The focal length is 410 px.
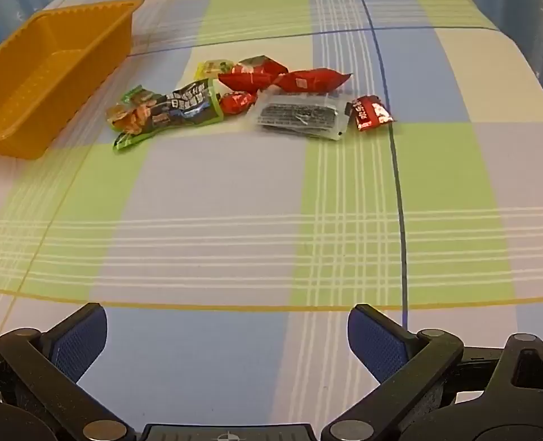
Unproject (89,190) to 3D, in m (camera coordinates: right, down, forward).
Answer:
(-0.164, -0.027, 0.356)

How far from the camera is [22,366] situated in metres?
0.068

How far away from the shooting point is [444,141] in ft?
1.082

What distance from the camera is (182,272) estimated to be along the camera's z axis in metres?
0.290

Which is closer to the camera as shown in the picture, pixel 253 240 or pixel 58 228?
pixel 253 240

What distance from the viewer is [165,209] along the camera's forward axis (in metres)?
0.328

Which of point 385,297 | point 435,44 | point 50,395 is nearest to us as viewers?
point 50,395

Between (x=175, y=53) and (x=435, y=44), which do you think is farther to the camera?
(x=175, y=53)

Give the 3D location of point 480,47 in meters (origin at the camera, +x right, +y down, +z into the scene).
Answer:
(0.242, -0.191, 0.407)

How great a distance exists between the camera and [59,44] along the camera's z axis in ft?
1.774

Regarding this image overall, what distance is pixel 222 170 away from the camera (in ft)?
1.136

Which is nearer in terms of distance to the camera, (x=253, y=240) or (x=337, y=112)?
(x=253, y=240)

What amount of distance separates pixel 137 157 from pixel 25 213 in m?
0.124

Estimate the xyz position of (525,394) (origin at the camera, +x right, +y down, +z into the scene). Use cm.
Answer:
(4.7, 3.2, 6.2)

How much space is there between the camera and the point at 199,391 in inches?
9.25

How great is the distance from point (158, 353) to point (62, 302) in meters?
0.094

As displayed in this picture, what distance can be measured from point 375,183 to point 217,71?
0.219m

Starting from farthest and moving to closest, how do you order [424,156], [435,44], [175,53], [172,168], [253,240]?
[175,53], [435,44], [172,168], [424,156], [253,240]

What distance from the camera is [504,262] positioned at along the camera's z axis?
255 millimetres

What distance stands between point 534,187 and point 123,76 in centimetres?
45.6

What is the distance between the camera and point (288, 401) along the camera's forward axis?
225 mm

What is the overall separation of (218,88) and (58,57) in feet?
1.002

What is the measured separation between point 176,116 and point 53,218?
14.8 cm
